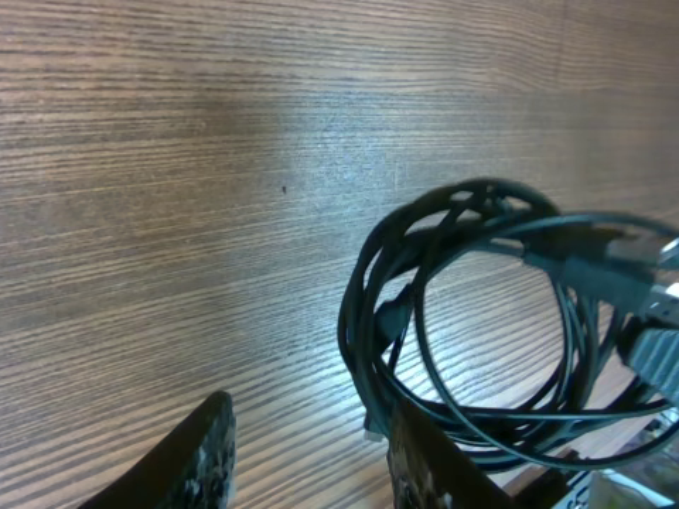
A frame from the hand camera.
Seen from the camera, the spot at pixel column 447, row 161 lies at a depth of 0.276 m.
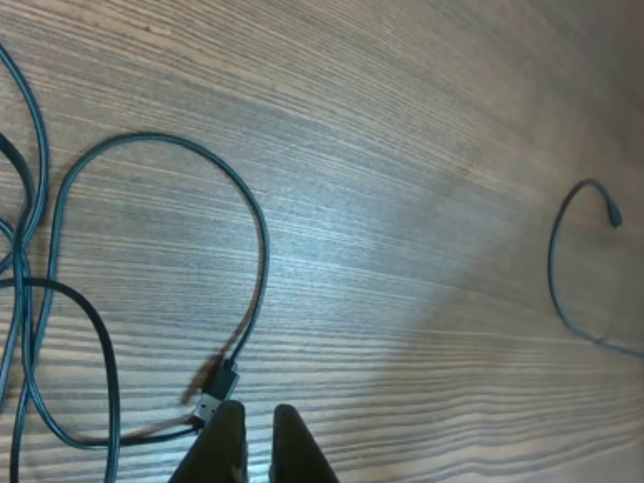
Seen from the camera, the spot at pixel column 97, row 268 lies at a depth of 0.239 m.
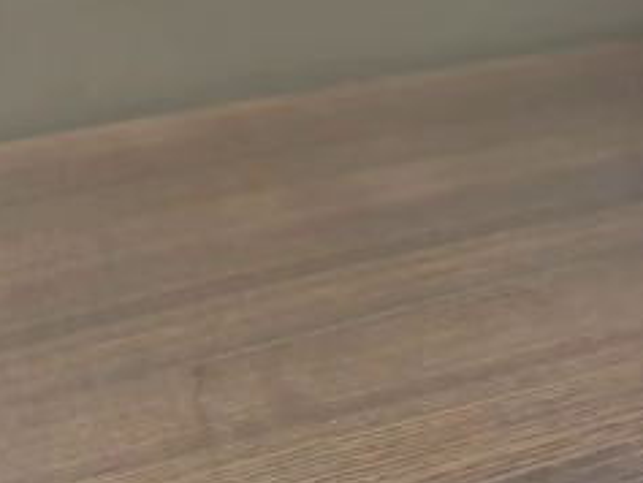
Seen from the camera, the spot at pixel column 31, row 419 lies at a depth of 0.360 m.
